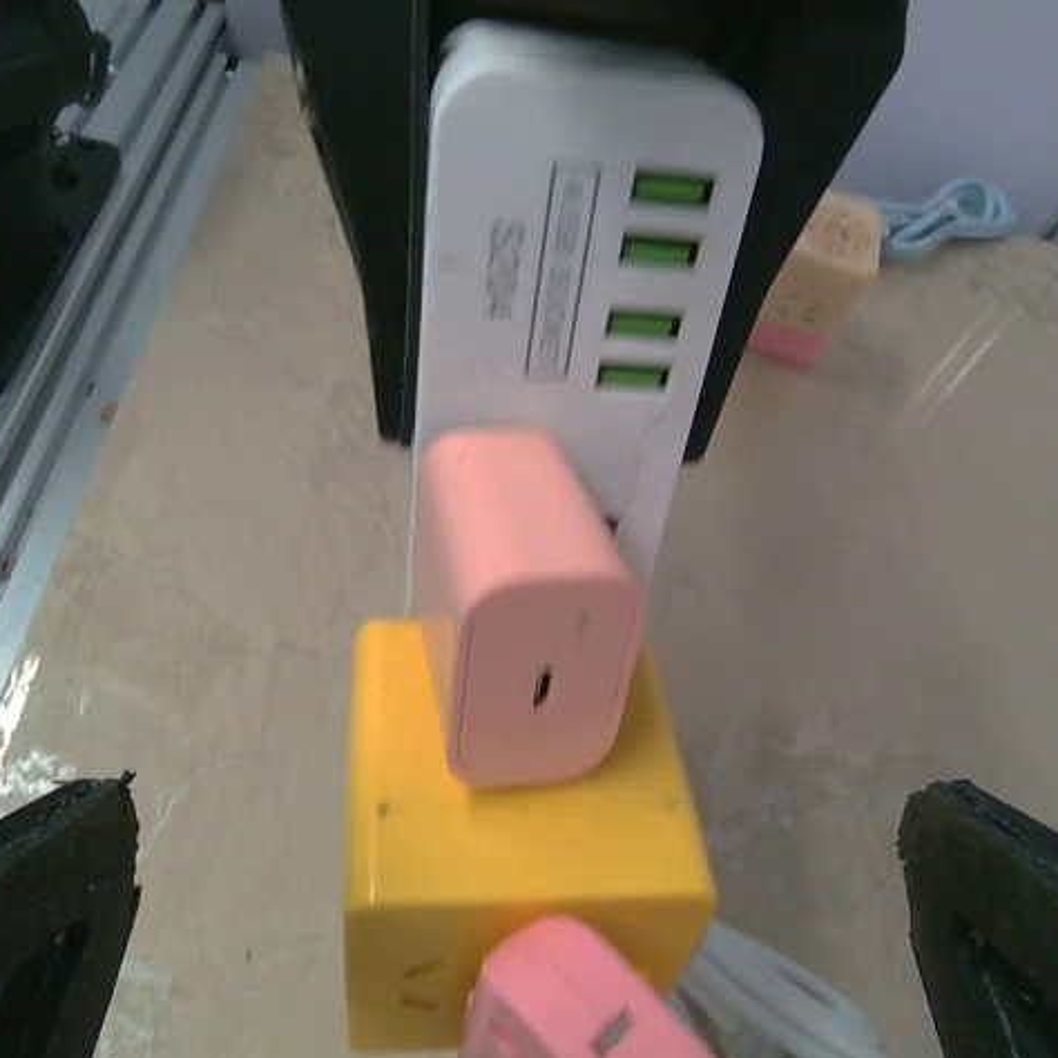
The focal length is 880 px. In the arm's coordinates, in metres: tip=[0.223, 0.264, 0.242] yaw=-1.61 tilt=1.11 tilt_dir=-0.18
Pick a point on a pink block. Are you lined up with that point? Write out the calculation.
Pink block: pixel (559, 1003)
Spot straight below the gripper: (443, 918)
Error right in the picture ≈ 0.015 m
Error up in the picture ≈ -0.011 m
Picture right, in the arm's axes = (cos(yaw), sin(yaw)) = (cos(-1.61), sin(-1.61)) = (-0.039, -0.999)
Picture up, in the arm's axes = (-sin(yaw), cos(yaw)) = (0.999, -0.039)
Move = error right · picture right + error up · picture up = 0.015 · (-0.039, -0.999) + (-0.011) · (0.999, -0.039) = (-0.012, -0.015) m
New position = tip + move = (0.223, 0.264) + (-0.012, -0.015) = (0.211, 0.249) m
Distance to move = √((-0.012)² + (-0.015)²) = 0.019 m
Lined up (within 0.02 m)? 0.019 < 0.02, so yes
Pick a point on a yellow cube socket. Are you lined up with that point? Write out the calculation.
Yellow cube socket: pixel (454, 864)
Spot straight below the gripper: (443, 918)
Error right in the picture ≈ 0.002 m
Error up in the picture ≈ 0.008 m
Picture right, in the arm's axes = (cos(yaw), sin(yaw)) = (cos(-1.61), sin(-1.61)) = (-0.039, -0.999)
Picture up, in the arm's axes = (-sin(yaw), cos(yaw)) = (0.999, -0.039)
Move = error right · picture right + error up · picture up = 0.002 · (-0.039, -0.999) + 0.008 · (0.999, -0.039) = (0.008, -0.002) m
New position = tip + move = (0.223, 0.264) + (0.008, -0.002) = (0.231, 0.262) m
Distance to move = √(0.008² + (-0.002)²) = 0.008 m
Lined up (within 0.02 m)? 0.008 < 0.02, so yes
